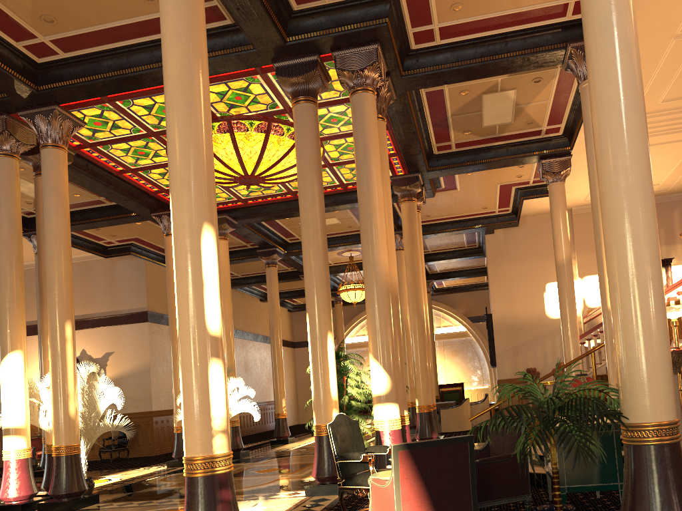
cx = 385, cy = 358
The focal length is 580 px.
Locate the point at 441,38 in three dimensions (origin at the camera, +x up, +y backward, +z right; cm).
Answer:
(454, -821, 71)

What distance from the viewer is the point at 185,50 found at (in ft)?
14.8

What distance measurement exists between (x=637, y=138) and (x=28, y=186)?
1245cm

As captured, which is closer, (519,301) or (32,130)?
(32,130)

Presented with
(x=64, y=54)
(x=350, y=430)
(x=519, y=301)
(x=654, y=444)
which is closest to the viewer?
(x=654, y=444)

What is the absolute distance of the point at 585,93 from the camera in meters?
8.17

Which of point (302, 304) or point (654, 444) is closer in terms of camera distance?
point (654, 444)

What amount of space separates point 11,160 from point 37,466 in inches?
436

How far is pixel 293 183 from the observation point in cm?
1314

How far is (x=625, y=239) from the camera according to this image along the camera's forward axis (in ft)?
12.7

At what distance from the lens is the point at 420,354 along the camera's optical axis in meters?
12.3

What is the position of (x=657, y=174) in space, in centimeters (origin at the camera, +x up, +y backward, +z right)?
(483, -1518, 702)

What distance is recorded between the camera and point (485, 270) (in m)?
24.7

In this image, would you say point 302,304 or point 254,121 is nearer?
point 254,121

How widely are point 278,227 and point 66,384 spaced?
29.9ft

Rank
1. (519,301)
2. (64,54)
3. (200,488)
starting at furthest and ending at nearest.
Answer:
(519,301) → (64,54) → (200,488)

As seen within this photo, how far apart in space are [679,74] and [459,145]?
4.06m

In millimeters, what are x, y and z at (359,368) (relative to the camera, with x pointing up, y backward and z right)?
(-503, -29994, -1406)

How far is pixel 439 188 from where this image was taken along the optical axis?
1433cm

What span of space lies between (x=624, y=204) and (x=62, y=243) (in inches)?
313

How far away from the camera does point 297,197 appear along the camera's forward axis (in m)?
14.0

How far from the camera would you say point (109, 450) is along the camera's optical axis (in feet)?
52.7

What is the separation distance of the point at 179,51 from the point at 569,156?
9.55 meters
